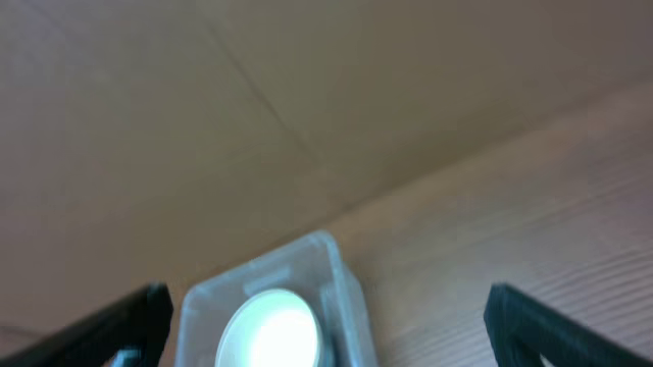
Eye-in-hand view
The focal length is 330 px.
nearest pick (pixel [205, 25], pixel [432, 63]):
Pixel [205, 25]
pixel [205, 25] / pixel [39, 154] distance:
321 mm
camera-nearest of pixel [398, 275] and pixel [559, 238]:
Pixel [559, 238]
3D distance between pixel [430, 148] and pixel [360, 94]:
175 mm
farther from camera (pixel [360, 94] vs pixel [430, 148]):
Pixel [430, 148]
